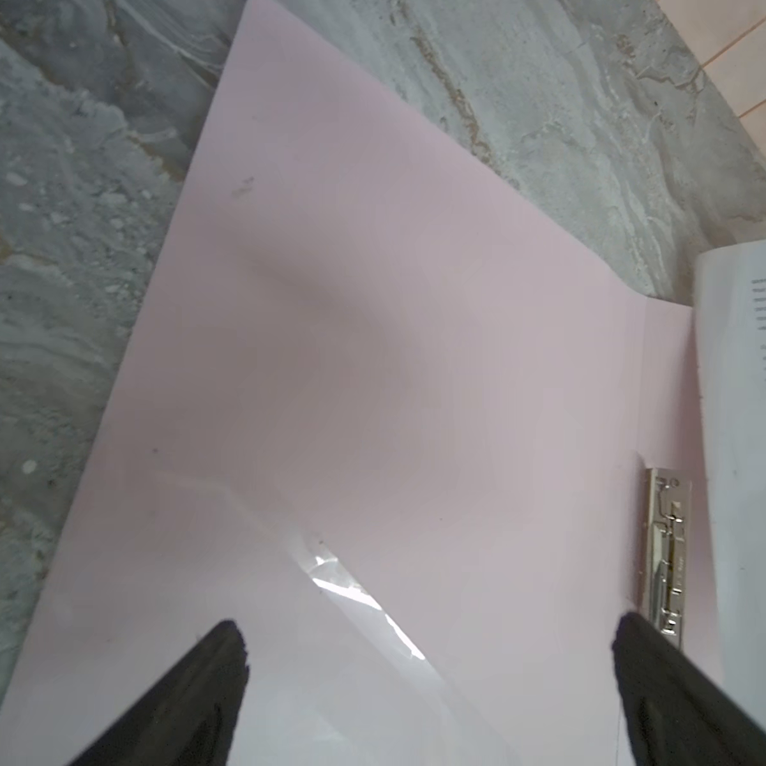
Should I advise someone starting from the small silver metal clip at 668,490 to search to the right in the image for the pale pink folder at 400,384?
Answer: No.
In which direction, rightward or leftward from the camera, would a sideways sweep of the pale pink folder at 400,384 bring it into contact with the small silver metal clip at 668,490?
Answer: Rightward.
